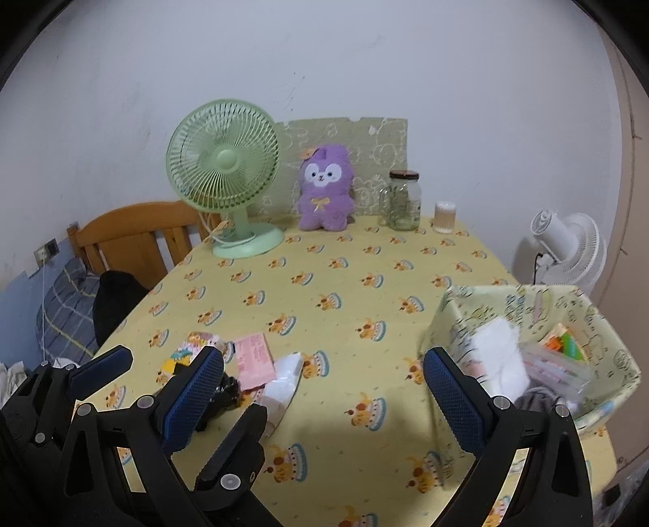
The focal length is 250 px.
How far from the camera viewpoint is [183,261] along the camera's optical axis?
20.50 inches

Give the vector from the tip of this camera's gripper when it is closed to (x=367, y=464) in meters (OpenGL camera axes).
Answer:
(0.036, -0.118, -0.036)

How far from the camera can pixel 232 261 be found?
503 millimetres

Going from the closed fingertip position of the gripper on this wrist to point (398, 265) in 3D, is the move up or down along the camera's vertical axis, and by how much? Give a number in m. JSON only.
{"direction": "up", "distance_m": 0.062}

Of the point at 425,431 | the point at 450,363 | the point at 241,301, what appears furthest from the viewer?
the point at 241,301

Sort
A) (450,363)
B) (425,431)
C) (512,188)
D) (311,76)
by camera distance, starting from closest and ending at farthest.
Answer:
(450,363), (425,431), (311,76), (512,188)

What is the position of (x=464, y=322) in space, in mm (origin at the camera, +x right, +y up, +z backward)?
(104, -32, -161)

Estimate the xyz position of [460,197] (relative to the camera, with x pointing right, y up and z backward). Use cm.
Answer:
(40.7, 24.1, -62.6)

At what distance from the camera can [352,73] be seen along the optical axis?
0.481 m

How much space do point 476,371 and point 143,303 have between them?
1.652 feet

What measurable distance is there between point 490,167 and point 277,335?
728mm

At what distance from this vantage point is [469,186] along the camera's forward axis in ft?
1.981

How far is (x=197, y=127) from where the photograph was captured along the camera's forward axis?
33.3 cm

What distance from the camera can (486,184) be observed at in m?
0.590

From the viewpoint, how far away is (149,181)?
66.0 cm

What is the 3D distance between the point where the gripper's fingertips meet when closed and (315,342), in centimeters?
17.3

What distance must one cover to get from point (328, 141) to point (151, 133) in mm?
591

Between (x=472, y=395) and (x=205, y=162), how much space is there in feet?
1.511

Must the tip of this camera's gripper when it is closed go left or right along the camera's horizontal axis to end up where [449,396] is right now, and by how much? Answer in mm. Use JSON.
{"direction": "right", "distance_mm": 50}

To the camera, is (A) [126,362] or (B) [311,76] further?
(B) [311,76]

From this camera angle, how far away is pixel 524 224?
0.630 meters

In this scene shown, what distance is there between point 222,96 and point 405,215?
1.981ft

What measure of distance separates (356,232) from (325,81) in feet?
1.370

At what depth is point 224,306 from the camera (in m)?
0.371

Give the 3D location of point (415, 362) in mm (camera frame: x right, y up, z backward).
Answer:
(104, -93, -256)

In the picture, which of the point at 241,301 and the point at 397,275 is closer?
the point at 241,301

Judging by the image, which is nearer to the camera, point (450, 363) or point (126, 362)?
point (450, 363)
